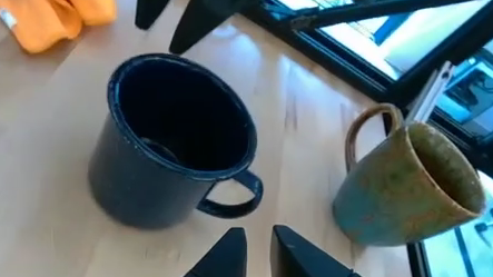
> If y counts upward from the bottom of the image, does min(y of the brown mug @ (x=411, y=193), y of the black mug @ (x=176, y=145)) equal the y of the brown mug @ (x=411, y=193)?
Yes.
> Poking the brown mug @ (x=411, y=193) so it drifts toward the black mug @ (x=176, y=145): right or left side, as the camera sees it?
Right.
> If you cut out the handle @ (x=216, y=209) and the brown mug @ (x=411, y=193) and pasted them in a row reversing their left-to-right order, which would be leftmost, the brown mug @ (x=411, y=193) or the handle @ (x=216, y=209)?
The brown mug.
